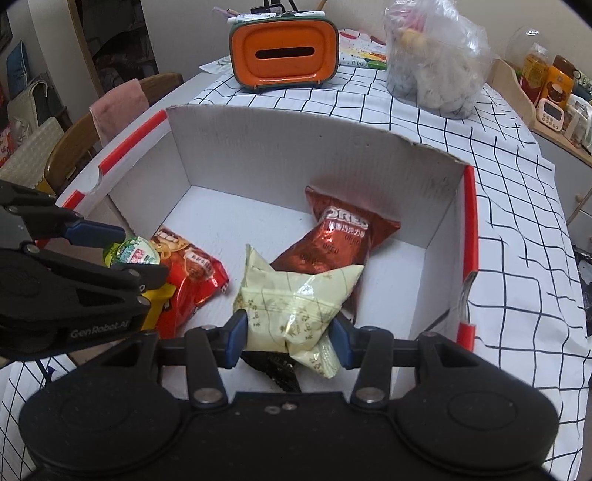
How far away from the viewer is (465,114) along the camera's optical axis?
38.6 centimetres

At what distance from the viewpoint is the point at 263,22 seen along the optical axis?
12.95 inches

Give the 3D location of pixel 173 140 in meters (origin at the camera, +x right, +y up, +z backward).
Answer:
(-0.122, 0.116, -0.254)

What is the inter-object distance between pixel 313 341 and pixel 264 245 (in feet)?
0.470

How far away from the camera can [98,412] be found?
0.042 metres

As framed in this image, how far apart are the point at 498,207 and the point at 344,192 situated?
21.7 cm

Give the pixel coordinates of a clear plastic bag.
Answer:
(433,63)

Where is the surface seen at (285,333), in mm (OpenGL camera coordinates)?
(-2, -38, -126)

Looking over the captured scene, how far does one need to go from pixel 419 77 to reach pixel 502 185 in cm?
22.8

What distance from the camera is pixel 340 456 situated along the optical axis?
40 mm

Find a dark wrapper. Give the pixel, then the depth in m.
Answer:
(276,368), 0.164 m

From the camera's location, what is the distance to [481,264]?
227 millimetres

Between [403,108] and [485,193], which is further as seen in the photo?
[403,108]

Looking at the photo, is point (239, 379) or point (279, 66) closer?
point (239, 379)

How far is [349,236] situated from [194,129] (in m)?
0.178

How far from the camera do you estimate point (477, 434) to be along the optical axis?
0.120 ft

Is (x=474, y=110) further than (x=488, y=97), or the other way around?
(x=488, y=97)

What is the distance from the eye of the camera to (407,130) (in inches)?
14.14

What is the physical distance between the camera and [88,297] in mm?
90

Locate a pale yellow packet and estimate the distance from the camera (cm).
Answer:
[296, 300], 13.1 cm

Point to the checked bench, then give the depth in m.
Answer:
(426,122), 0.370 m

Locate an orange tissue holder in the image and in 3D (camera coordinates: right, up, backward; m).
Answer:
[283,56], at (-0.011, 0.339, -0.390)
